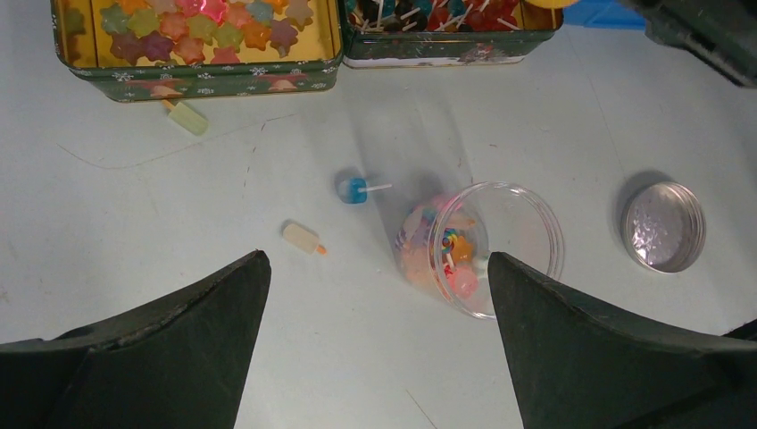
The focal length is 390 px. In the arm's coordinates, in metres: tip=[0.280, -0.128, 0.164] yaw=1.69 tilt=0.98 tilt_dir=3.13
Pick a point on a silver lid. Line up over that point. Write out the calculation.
Silver lid: pixel (663, 219)
Spot straight below the gripper: (338, 254)
Error right in the picture ≈ 0.311 m
Error up in the picture ≈ 0.030 m
Picture right, in the arm's axes = (cos(yaw), sin(yaw)) = (cos(1.69), sin(1.69)) = (-0.119, 0.993)
Picture up, in the arm's axes = (-sin(yaw), cos(yaw)) = (-0.993, -0.119)
Move = error right × picture right + error up × picture up = 0.311 × (-0.119, 0.993) + 0.030 × (-0.993, -0.119) = (-0.067, 0.305) m
New position = tip + move = (0.280, -0.128) + (-0.067, 0.305) = (0.213, 0.177) m
Distance to move = √((-0.067)² + 0.305²) = 0.312 m
Lined up already (within 0.02 m)? 0.312 ≥ 0.02, so no
